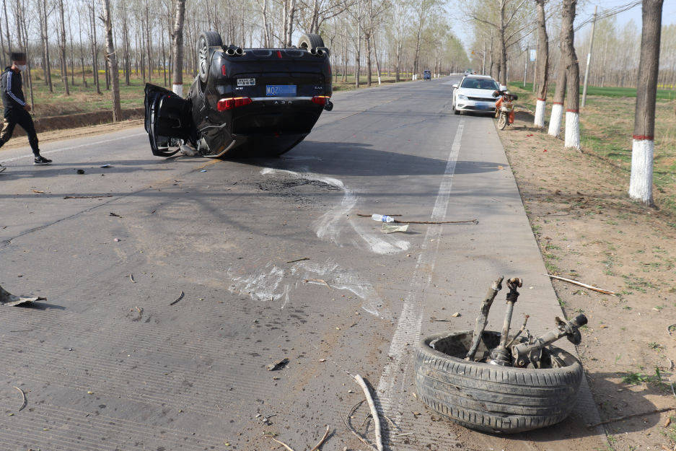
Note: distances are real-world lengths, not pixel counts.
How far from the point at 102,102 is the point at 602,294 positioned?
29.0 metres

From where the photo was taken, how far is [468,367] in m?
2.94

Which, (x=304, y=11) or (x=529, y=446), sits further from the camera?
(x=304, y=11)

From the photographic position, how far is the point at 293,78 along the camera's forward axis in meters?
8.51

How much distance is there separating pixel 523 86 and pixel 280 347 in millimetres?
79947

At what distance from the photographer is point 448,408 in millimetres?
2988

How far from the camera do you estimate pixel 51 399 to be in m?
3.13

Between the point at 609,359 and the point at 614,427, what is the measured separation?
815mm

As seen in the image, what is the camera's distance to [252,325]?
4096 millimetres

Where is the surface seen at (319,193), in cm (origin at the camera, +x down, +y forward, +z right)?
(-48, 817, -27)

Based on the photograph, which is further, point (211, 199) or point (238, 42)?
point (238, 42)

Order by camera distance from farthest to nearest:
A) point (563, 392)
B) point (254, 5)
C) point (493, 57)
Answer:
1. point (493, 57)
2. point (254, 5)
3. point (563, 392)

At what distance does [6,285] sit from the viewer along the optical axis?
463 cm

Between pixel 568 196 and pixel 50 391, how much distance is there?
7690mm

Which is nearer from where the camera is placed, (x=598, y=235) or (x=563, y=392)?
(x=563, y=392)

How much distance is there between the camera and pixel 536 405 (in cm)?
283

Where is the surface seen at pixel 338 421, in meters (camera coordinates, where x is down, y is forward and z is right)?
(1.05, 3.02, 0.00)

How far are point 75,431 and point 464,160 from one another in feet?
31.7

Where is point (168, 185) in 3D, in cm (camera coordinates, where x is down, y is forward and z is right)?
(-58, 822, -249)

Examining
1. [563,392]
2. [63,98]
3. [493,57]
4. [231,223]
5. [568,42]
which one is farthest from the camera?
[493,57]

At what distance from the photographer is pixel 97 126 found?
17.6 meters

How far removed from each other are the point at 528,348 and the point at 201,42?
7422mm

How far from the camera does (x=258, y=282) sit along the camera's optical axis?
4883 mm
